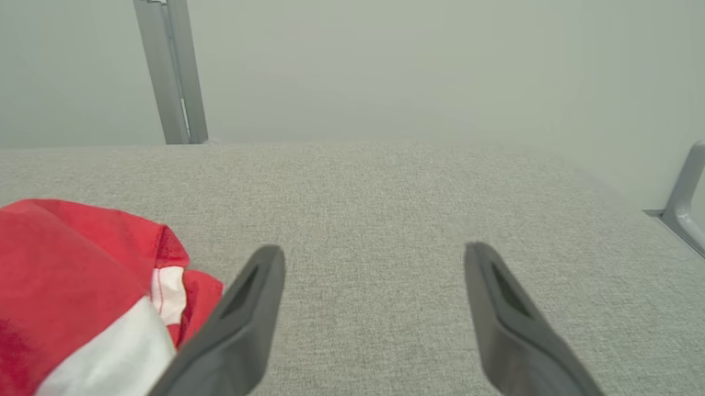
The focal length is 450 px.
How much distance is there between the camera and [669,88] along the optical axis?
800 mm

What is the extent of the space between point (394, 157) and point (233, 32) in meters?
0.381

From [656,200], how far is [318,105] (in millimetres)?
716

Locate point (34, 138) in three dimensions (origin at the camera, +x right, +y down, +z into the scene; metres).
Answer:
(-0.496, -0.093, 0.708)

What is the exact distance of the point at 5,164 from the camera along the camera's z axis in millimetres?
398

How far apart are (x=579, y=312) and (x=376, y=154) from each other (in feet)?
0.785

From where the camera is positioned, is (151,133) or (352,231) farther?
(151,133)

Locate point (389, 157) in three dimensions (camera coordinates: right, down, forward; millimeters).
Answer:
(37, -39, 441)

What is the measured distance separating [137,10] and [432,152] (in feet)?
1.583

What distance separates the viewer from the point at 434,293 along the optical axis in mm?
269

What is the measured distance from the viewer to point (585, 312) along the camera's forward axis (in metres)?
0.264

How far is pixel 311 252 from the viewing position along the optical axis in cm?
29.8

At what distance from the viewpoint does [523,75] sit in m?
0.757

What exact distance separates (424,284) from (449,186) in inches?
5.44

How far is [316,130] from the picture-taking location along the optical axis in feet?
2.480

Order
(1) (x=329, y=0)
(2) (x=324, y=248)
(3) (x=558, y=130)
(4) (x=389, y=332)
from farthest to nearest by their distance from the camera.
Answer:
(3) (x=558, y=130), (1) (x=329, y=0), (2) (x=324, y=248), (4) (x=389, y=332)

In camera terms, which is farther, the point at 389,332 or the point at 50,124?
the point at 50,124

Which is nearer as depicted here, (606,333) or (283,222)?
(606,333)

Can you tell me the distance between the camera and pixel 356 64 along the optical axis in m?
0.718

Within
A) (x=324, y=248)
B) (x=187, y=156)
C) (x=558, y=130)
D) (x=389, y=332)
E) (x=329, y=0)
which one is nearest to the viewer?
(x=389, y=332)

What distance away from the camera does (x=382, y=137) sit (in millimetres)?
778

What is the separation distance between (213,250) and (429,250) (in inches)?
5.64

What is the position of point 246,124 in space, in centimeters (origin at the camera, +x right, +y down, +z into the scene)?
(-17.1, -11.8, 74.0)
